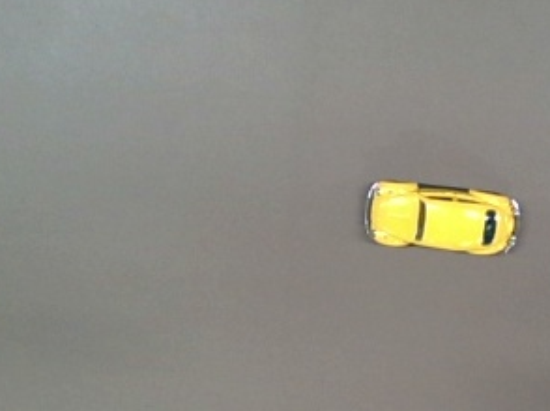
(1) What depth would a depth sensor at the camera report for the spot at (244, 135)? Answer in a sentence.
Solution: It's roughly 55.8 cm from the lens.
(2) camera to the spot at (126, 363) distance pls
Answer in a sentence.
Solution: I'd estimate 60.2 cm.
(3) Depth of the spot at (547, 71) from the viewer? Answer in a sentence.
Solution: It's roughly 50.8 cm from the lens.
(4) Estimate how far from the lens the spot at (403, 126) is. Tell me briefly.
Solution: 53.4 cm or so.
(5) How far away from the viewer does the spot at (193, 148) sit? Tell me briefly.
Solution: Close to 56.7 cm.
